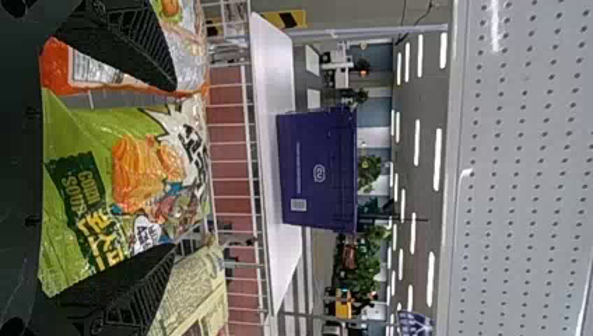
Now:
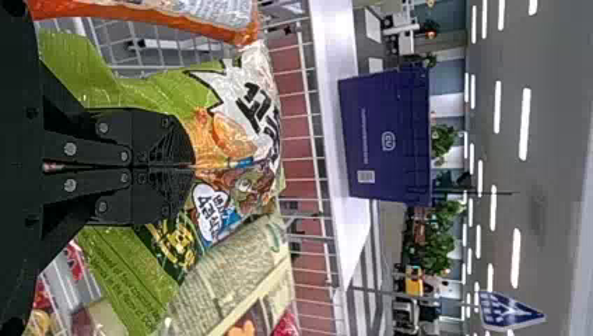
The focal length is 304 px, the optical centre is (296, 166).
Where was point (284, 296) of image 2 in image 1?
[219, 317]
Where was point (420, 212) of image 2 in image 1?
[350, 236]
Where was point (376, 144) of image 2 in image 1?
[309, 176]
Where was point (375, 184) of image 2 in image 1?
[307, 212]
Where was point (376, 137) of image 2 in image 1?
[309, 169]
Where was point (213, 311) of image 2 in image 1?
[158, 331]
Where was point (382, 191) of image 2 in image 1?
[313, 218]
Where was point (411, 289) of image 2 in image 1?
[341, 312]
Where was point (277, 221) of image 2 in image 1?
[216, 251]
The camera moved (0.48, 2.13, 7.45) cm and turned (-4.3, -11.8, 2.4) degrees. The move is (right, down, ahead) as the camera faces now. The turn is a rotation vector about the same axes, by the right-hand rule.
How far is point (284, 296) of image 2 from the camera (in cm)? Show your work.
In image 1: (219, 317)
Lens distortion: small
Without the rotation = (219, 317) rotated by (4.3, 11.8, -2.4) degrees = (290, 287)
Parallax in y = 287 - 296 = -9 px, too small to triangulate
Estimated depth ~ 34.1 cm
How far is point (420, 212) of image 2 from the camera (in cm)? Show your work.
In image 1: (350, 236)
Lens distortion: small
Without the rotation = (350, 236) rotated by (4.3, 11.8, -2.4) degrees = (419, 212)
Parallax in x = 419 - 420 = -1 px, too small to triangulate
Estimated depth ~ 825.4 cm
